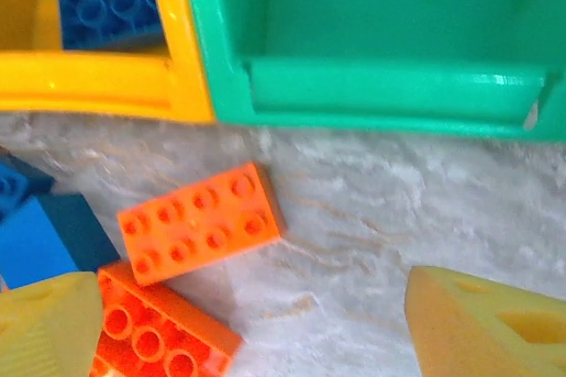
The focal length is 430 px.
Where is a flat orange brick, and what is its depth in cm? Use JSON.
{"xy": [200, 222], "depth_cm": 17.1}
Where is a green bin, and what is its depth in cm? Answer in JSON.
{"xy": [390, 89], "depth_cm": 13.8}
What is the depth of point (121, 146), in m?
0.204
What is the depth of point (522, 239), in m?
0.162
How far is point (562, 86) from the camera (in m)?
0.122
